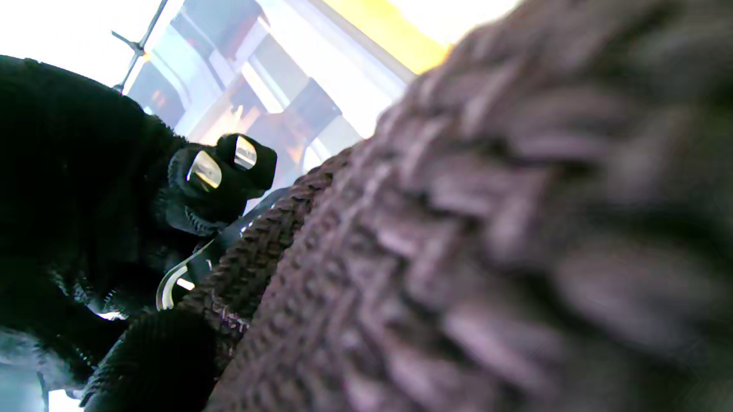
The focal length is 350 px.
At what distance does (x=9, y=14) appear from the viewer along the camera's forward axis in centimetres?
75.9

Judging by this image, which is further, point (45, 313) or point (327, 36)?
point (327, 36)

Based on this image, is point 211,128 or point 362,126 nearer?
point 362,126

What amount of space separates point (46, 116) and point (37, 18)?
1022 mm

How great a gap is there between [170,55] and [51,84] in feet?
2.991

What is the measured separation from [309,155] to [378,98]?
0.467 ft

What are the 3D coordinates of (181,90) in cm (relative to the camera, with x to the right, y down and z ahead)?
(-45.2, -28.3, 84.0)

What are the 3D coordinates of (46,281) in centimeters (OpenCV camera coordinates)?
(-10.3, 2.4, 10.6)

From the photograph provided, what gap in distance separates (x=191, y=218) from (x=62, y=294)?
0.047 m

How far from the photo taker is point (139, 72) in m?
0.939

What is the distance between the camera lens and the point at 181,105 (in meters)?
0.826

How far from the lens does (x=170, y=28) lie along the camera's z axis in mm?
895

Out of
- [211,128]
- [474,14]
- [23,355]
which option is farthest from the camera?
[211,128]

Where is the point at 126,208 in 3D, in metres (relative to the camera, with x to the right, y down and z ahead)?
(-0.099, 0.001, 0.139)

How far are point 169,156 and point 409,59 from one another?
0.452m

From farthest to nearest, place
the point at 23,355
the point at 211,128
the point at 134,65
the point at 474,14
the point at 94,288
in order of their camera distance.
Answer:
the point at 134,65
the point at 211,128
the point at 474,14
the point at 94,288
the point at 23,355

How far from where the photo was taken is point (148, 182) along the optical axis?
0.480 feet

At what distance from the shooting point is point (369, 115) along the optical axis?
53.5 cm

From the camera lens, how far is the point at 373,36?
0.579 metres

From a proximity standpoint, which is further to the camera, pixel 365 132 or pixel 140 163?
pixel 365 132

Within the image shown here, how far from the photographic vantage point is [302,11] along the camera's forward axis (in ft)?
2.254

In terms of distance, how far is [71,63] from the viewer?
0.868 metres

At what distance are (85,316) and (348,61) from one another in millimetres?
566
